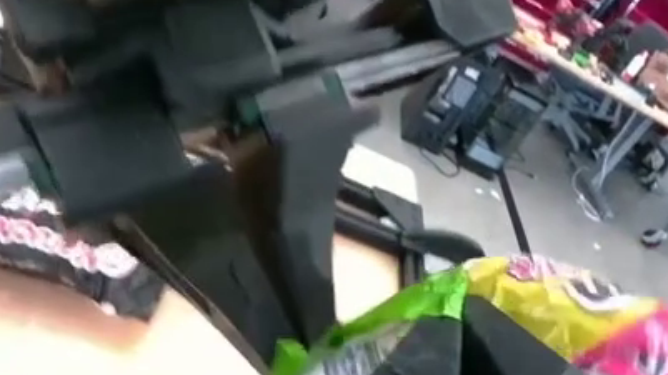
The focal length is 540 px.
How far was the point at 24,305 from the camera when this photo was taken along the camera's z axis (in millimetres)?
342

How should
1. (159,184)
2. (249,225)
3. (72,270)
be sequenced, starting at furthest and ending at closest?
(72,270), (249,225), (159,184)

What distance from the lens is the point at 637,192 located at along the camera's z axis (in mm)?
3691

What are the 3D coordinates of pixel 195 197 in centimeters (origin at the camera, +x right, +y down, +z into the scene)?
(-2.8, 0.2, 11.7)

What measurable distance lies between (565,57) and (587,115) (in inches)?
45.27

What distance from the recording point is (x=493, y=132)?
273.1 centimetres

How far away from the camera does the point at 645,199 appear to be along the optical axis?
3.638m

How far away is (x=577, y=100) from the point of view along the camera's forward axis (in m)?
3.598

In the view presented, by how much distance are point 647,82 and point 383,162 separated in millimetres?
2943

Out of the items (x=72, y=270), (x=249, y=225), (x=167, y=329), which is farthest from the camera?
(x=167, y=329)

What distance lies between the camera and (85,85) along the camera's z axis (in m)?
0.113

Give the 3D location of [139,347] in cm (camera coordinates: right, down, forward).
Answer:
(-12.2, 10.1, 35.0)

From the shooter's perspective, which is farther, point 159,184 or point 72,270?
point 72,270

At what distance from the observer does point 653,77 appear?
295.4cm

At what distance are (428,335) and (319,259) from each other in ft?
0.181

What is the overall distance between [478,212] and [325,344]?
2461 mm

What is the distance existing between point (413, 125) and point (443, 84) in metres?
0.259

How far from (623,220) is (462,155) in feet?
4.164

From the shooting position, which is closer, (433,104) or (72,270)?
(72,270)

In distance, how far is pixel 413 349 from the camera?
0.253ft

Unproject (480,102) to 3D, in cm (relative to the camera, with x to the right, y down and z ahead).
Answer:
(72.5, -41.8, 262.5)

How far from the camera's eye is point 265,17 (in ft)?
0.414

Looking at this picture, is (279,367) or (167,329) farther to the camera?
(167,329)
